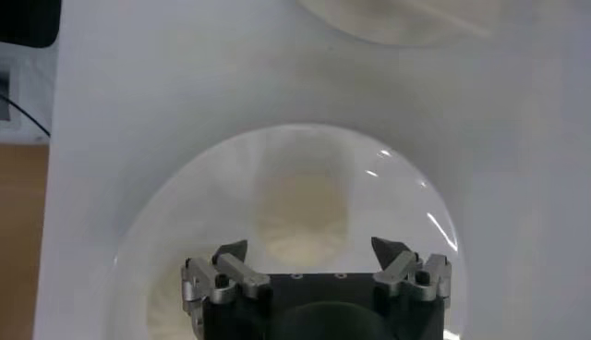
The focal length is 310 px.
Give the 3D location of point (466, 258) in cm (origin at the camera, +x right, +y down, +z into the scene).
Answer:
(17.3, 8.7, 31.4)

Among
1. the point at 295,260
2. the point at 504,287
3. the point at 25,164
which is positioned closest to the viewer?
the point at 295,260

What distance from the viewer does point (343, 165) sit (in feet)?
0.898

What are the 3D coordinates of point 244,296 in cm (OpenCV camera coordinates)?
(-2.7, 6.1, 15.1)

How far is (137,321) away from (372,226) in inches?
8.47

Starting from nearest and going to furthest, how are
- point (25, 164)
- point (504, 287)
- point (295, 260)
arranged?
point (295, 260)
point (504, 287)
point (25, 164)

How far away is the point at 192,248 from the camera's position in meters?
0.254

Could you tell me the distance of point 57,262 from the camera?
9.49 inches

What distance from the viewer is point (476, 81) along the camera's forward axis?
31.1 centimetres

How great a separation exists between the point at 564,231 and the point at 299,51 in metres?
0.348

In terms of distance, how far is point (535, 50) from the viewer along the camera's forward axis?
324mm

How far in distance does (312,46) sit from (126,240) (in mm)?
224

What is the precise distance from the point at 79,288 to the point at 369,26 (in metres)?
0.338

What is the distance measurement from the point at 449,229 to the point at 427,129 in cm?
9.8

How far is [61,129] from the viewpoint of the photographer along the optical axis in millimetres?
239

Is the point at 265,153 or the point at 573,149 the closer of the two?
the point at 265,153

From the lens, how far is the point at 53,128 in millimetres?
239

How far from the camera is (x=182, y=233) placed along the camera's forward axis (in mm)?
249

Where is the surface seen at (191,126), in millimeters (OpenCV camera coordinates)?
(-91, -40, 259)

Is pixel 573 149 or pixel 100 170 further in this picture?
pixel 573 149

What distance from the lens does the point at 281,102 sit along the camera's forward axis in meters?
0.273

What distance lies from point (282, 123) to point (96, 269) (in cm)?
19.5

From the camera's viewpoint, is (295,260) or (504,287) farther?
(504,287)
